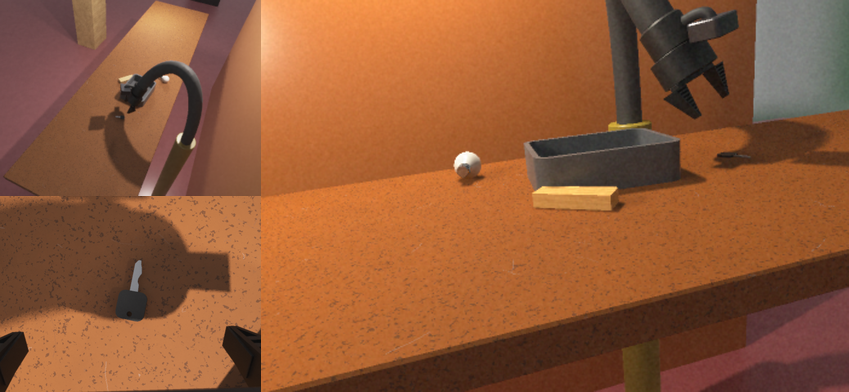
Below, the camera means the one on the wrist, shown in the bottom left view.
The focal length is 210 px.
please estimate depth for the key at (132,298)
0.156 m from the camera.
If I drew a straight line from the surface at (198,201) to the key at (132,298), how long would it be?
Estimated: 0.088 m.
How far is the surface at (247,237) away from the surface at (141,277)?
It's about 0.079 m.
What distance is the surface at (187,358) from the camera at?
That's 0.148 m.
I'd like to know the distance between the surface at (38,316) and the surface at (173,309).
My estimate is 0.110 m.
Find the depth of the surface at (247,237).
Somewhere near 0.149 m.
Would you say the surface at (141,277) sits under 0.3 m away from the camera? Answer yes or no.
Yes.
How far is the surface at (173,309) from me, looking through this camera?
About 0.153 m from the camera.
